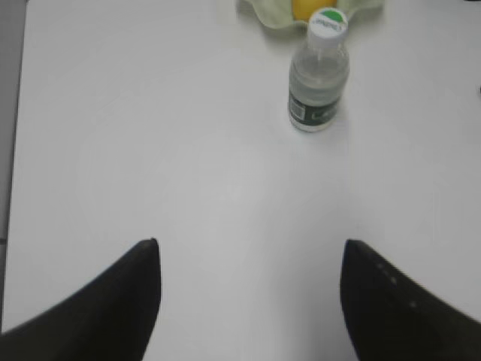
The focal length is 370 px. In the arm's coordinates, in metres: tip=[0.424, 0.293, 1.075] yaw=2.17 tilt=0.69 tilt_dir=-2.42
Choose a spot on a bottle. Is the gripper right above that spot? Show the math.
Bottle: pixel (319, 65)
Where the gripper would land: (270, 286)
Error right in the image ≈ 0.051 m
Error up in the image ≈ 0.189 m
Image right, in the arm's axes = (cos(yaw), sin(yaw)) = (cos(2.17), sin(2.17)) = (-0.564, 0.826)
Image up, in the arm's axes = (-sin(yaw), cos(yaw)) = (-0.826, -0.564)
Move = error right · image right + error up · image up = 0.051 · (-0.564, 0.826) + 0.189 · (-0.826, -0.564) = (-0.185, -0.064) m
New position = tip + move = (0.424, 0.293) + (-0.185, -0.064) = (0.239, 0.229) m
Length of the move = √((-0.185)² + (-0.064)²) = 0.196 m
Lined up (within 0.02 m)? 0.196 ≥ 0.02, so no
